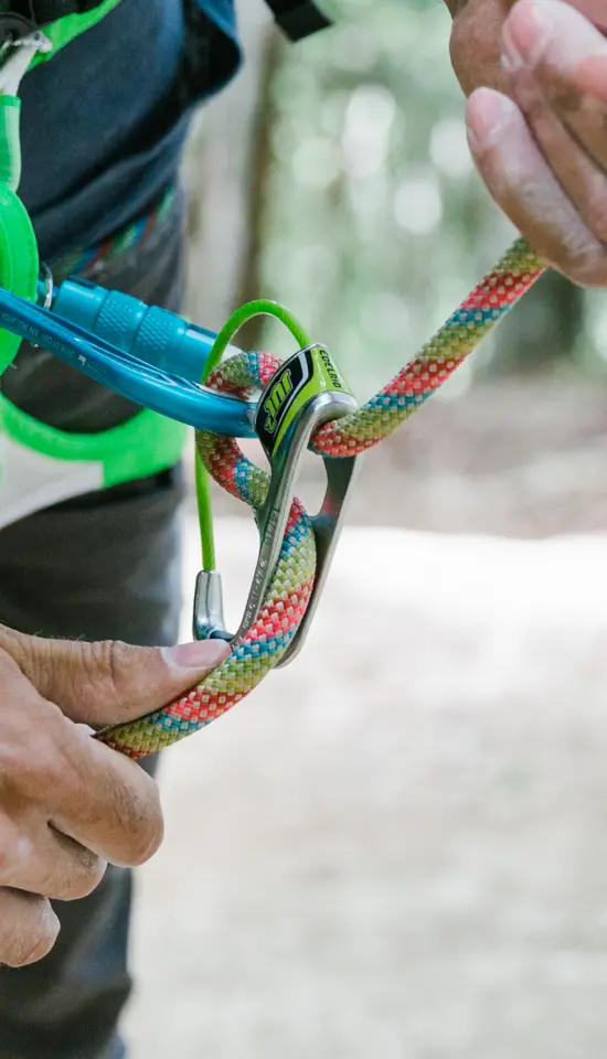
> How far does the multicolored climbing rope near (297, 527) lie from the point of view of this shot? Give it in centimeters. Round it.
about 43 cm
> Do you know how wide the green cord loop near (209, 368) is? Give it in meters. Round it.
about 0.03 m
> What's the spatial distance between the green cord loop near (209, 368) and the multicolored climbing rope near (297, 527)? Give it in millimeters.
about 60 mm
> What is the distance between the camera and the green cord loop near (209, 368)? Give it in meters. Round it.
about 0.46 m
